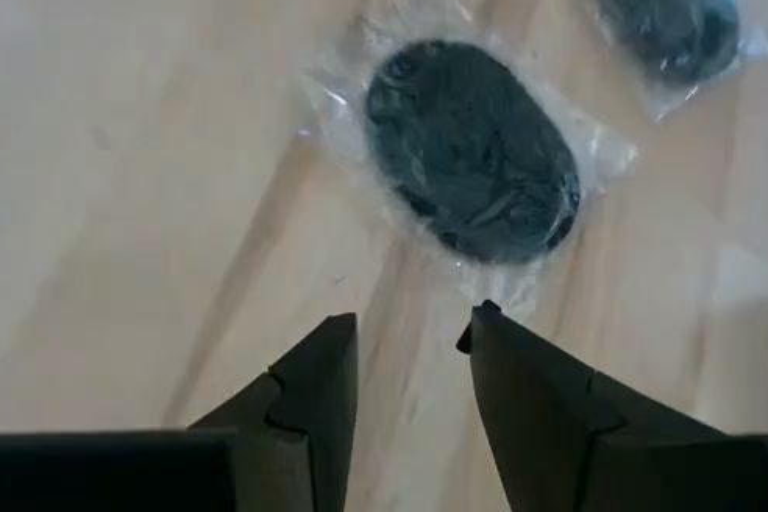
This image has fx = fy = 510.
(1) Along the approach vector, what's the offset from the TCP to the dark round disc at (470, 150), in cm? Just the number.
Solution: 10.3
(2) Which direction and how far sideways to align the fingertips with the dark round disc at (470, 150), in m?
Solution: right by 0.031
